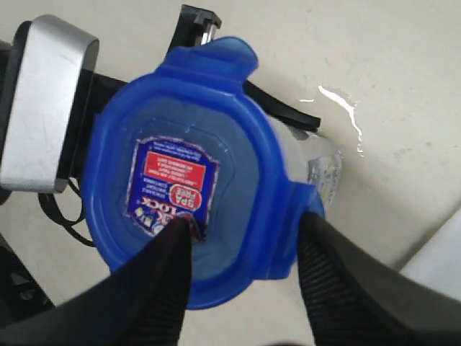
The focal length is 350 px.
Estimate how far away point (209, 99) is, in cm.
12.4
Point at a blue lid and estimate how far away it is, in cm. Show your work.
Position in the image: (183, 145)
Edge pixels: (142, 76), (239, 292)
Size in the image = √((239 - 142)² + (292 - 76)²) = 237 px
True size ≈ 8.7 cm
Depth = focal length × true size / size in the image = 350 × 8.7 / 237 = 12.8 cm
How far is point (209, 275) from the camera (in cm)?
12.8
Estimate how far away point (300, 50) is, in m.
0.288
